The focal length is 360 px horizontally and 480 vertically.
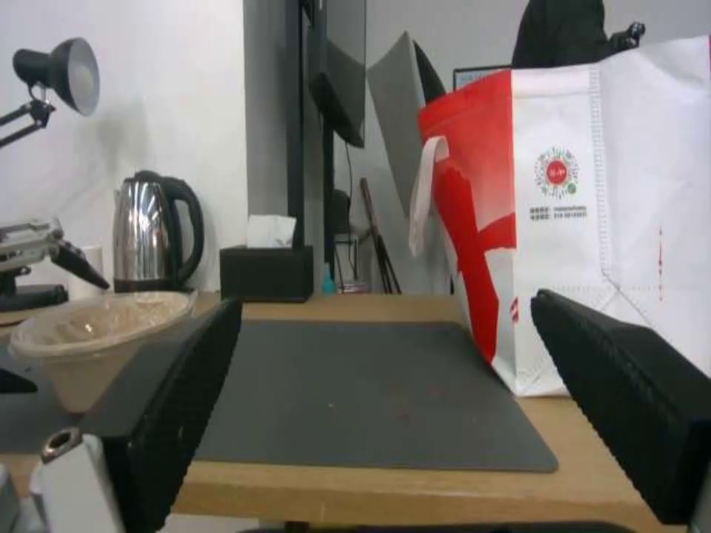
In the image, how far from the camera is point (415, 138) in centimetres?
174.1

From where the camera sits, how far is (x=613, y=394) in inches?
3.49

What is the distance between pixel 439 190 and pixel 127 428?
1.475ft

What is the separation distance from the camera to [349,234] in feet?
6.939

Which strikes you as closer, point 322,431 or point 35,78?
point 322,431

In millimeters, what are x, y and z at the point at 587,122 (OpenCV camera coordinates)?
(249, -123, 391)

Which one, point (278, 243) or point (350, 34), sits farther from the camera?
point (350, 34)

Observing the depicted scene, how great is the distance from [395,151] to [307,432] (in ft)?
5.725

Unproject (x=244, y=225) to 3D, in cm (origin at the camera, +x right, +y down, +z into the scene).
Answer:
(-30.4, -9.2, 94.3)

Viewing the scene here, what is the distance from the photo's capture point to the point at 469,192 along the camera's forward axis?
0.437 metres

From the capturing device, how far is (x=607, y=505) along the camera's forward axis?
0.816 ft

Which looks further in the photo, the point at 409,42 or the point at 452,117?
the point at 409,42

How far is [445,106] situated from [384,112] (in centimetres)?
157.4

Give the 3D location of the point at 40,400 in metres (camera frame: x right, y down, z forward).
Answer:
(-0.367, 0.110, 0.409)

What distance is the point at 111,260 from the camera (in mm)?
989

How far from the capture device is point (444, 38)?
3016 mm

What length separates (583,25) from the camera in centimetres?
99.2

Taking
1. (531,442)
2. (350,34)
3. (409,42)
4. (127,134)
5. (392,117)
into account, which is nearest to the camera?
(531,442)

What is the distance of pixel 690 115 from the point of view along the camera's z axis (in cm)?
36.3

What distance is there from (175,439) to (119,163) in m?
1.093

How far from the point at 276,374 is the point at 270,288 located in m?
0.399

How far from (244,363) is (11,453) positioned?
0.234m

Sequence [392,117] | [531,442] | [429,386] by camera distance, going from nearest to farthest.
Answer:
[531,442], [429,386], [392,117]
